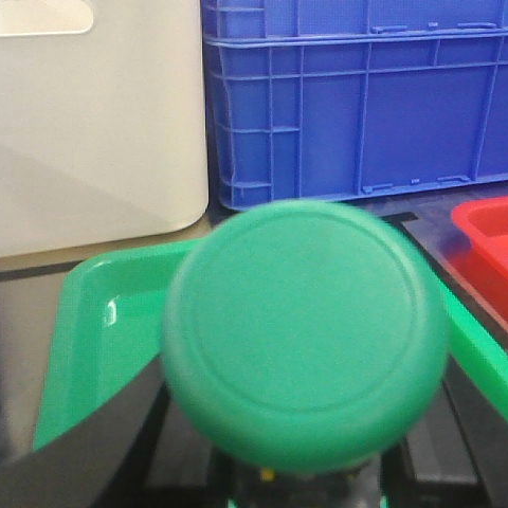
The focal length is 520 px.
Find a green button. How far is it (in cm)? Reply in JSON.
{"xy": [304, 338], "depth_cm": 6.9}
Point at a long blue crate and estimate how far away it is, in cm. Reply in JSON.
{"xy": [375, 116], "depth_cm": 51.4}
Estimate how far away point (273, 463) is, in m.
0.064
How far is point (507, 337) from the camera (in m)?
0.371
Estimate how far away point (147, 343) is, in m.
0.362
